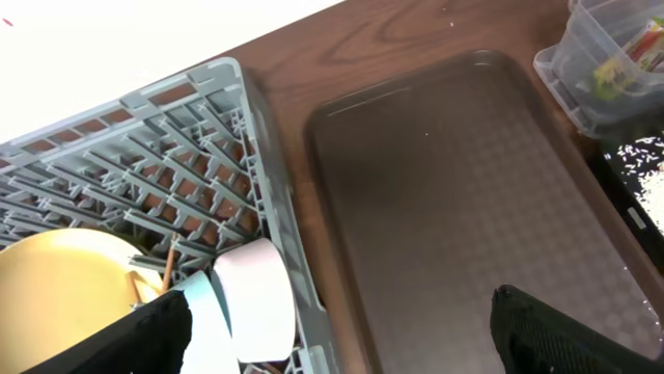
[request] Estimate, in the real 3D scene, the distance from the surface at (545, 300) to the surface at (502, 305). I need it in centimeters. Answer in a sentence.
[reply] distance from the surface at (545, 300) to the surface at (502, 305) is roughly 33.5cm
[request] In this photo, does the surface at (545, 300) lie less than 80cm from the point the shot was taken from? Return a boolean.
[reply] true
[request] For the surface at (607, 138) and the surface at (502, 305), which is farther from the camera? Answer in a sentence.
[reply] Depth comparison of the surface at (607, 138) and the surface at (502, 305): the farther is the surface at (607, 138).
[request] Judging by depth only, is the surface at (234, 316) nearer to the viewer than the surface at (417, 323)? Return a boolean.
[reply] true
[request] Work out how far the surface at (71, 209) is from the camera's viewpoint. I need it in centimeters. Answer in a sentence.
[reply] By my estimate, the surface at (71, 209) is 47.1cm from the camera.
